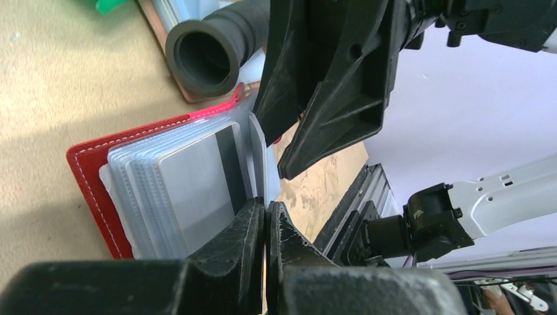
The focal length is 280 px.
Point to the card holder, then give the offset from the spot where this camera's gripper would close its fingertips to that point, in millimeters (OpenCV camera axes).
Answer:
(85, 154), offset (-89, -27, -10)

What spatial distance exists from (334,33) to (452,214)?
306 mm

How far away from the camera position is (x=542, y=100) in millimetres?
538

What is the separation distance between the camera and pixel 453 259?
2.271ft

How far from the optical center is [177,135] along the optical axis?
149 millimetres

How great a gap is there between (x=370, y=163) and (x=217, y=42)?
0.590 m

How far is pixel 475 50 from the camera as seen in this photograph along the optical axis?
563 millimetres

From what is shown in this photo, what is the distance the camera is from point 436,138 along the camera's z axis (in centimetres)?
64.4

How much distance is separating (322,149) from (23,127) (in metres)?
0.162

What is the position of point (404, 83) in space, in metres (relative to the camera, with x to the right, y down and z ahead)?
(0.277, -0.170, 0.639)

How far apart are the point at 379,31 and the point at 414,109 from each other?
1.808 feet

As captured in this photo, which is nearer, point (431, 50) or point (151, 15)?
point (151, 15)

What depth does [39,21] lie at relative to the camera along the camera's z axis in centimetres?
16.3

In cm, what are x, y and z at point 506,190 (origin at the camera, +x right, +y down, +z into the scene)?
(27.3, 3.9, 34.1)

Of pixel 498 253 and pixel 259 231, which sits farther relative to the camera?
pixel 498 253

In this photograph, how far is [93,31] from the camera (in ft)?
0.621

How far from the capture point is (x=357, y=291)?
3.1 centimetres

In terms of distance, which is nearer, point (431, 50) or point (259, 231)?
point (259, 231)
